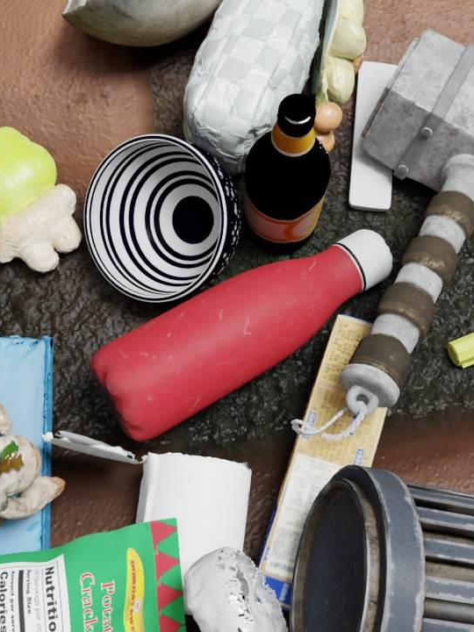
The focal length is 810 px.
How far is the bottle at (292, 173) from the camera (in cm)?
56.1
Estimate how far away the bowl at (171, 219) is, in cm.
60.5
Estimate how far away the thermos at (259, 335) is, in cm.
59.1
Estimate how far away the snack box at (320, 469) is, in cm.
57.6
